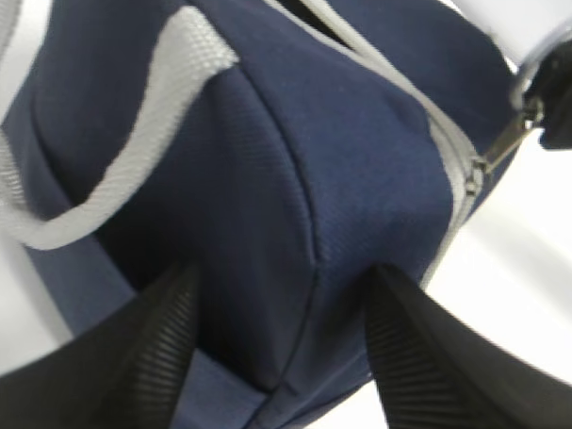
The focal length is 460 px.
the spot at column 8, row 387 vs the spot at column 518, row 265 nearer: the spot at column 8, row 387
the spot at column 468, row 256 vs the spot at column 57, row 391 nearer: the spot at column 57, row 391
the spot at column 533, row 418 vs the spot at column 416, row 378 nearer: the spot at column 533, row 418
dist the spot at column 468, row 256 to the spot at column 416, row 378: 0.358 m
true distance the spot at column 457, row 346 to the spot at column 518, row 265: 0.401 m
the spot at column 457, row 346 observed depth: 0.084 m
